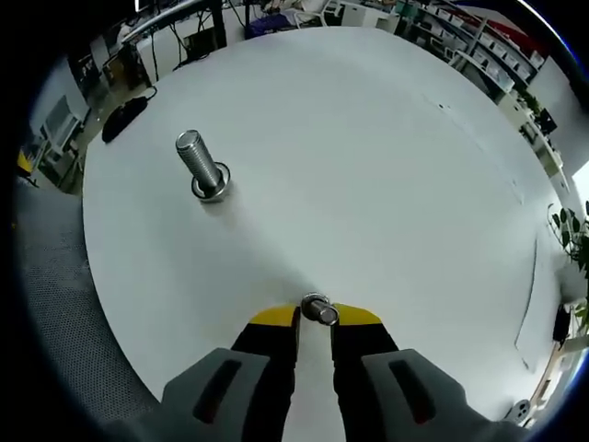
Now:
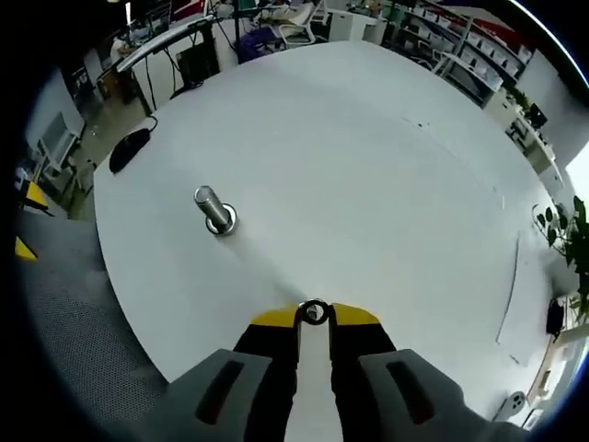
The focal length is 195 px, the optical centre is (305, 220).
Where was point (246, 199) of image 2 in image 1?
[244, 162]
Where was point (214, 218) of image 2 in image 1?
[201, 177]
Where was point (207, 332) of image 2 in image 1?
[184, 326]
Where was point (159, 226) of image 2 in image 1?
[142, 195]
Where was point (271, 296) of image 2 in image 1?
[269, 283]
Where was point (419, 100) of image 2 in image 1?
[436, 85]
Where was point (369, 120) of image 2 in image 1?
[388, 93]
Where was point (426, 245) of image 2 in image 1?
[456, 230]
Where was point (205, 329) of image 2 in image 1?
[182, 322]
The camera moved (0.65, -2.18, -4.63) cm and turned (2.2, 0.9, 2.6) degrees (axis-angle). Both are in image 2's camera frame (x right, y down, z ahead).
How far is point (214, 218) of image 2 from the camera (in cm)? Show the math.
In image 1: (201, 177)
Lens distortion: too large to triangulate
Estimated depth ≈ 17.6 cm
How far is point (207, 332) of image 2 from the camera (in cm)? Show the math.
In image 1: (184, 326)
Lens distortion: too large to triangulate
Estimated depth ≈ 16.0 cm
